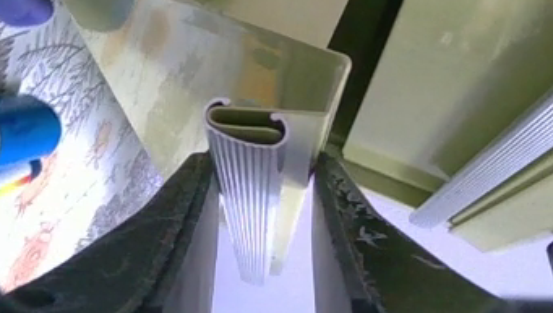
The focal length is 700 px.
camera depth of pixel x=135, y=31: 15.6 cm
more distant: pixel x=315, y=127 or pixel x=109, y=128: pixel x=109, y=128
pixel x=432, y=91 z distance from camera: 23.1 cm
viewer distance to pixel x=282, y=166: 13.2 cm
distance camera to pixel x=197, y=201: 11.3 cm
est. distance pixel x=282, y=166 to pixel x=197, y=201: 2.4 cm
